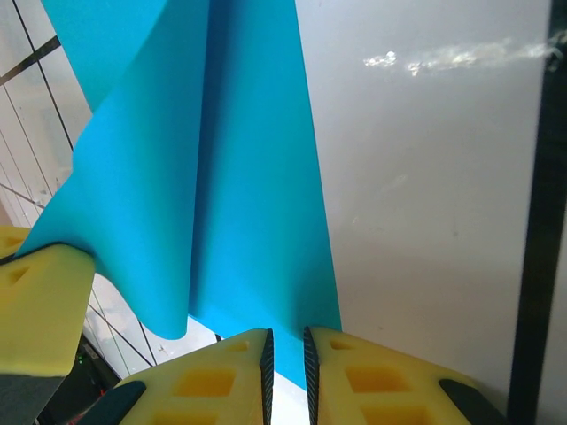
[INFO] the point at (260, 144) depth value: 8 cm
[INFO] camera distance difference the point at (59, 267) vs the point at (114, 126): 3 cm
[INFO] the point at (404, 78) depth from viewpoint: 5 cm
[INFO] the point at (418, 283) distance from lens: 6 cm
